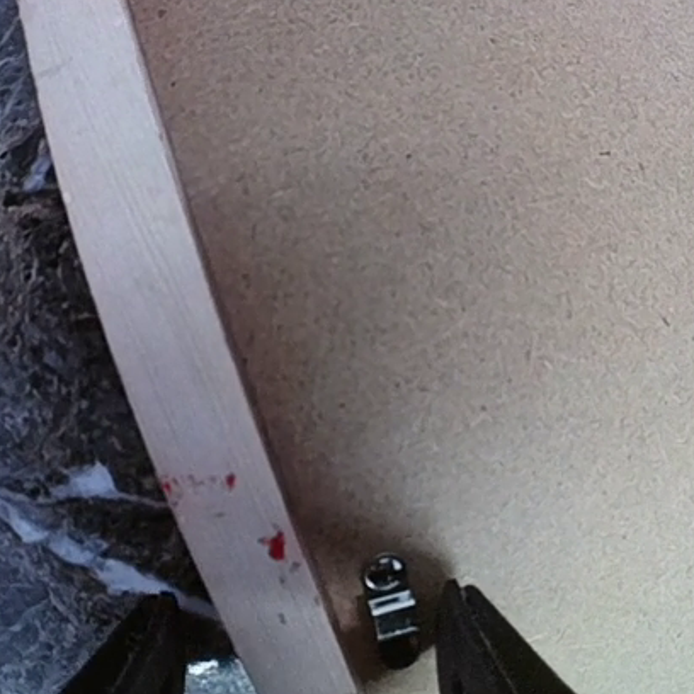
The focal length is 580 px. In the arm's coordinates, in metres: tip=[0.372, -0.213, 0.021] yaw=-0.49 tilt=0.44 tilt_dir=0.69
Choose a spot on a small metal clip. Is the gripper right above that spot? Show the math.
Small metal clip: at (388, 596)
Going straight down, the gripper lands at: (310, 619)
Offset right in the image ≈ 0.012 m
Offset up in the image ≈ 0.005 m
Image right, in the arm's axes = (cos(yaw), sin(yaw)) = (cos(-0.49), sin(-0.49)) = (0.882, -0.471)
Image up, in the arm's axes = (-sin(yaw), cos(yaw)) = (0.471, 0.882)
Move = offset right × image right + offset up × image up = 0.012 × (0.882, -0.471) + 0.005 × (0.471, 0.882) = (0.013, -0.001) m
New position = tip + move = (0.372, -0.213) + (0.013, -0.001) = (0.385, -0.214) m
Distance to move = √(0.013² + (-0.001)²) = 0.013 m
Lined up (within 0.02 m)? 0.013 < 0.02, so yes
